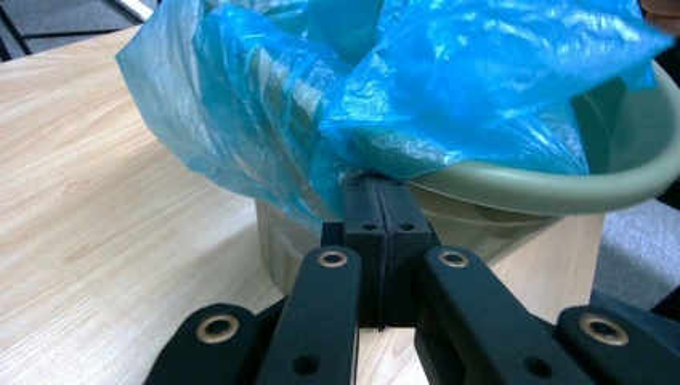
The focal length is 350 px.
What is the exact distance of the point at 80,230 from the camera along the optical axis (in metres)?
0.27

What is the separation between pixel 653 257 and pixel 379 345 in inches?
56.29

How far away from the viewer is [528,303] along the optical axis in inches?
11.95

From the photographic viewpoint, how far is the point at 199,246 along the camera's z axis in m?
0.28

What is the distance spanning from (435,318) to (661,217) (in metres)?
1.79

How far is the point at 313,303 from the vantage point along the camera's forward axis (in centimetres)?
6.0

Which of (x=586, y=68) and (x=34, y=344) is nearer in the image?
(x=586, y=68)

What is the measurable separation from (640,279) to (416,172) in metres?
1.43

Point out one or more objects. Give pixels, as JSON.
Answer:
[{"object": "hanging film", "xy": [241, 137]}]

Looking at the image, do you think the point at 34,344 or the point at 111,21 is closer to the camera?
the point at 34,344

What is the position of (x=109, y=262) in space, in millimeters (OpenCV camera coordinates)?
(-169, 51, 254)

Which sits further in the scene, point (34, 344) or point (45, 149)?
point (45, 149)

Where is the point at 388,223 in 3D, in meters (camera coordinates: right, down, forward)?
(0.012, 0.007, 0.085)

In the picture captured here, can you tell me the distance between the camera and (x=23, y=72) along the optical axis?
355 millimetres

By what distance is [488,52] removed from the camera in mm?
110

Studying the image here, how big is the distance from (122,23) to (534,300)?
179.6 cm

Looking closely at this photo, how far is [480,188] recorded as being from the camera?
98 millimetres

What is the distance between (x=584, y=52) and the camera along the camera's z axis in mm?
110
